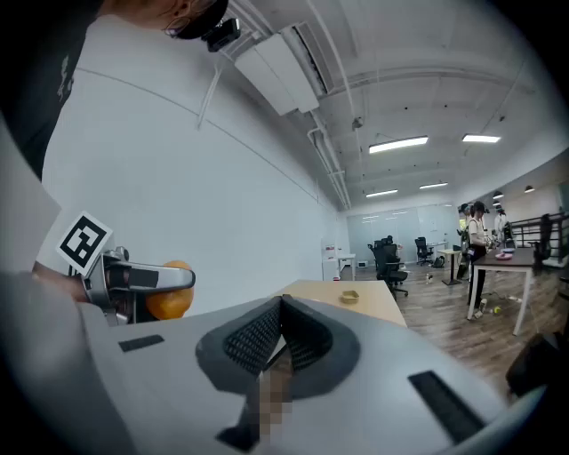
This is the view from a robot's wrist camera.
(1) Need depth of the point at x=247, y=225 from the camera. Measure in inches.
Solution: about 39.0 inches
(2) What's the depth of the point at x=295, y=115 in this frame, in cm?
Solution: about 185.8 centimeters
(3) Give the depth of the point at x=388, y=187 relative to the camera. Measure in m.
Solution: about 4.333 meters
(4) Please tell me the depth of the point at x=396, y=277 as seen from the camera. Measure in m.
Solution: about 1.839 meters
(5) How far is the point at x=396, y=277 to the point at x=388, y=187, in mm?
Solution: about 4045 millimeters
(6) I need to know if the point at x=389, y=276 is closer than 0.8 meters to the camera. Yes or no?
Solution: no
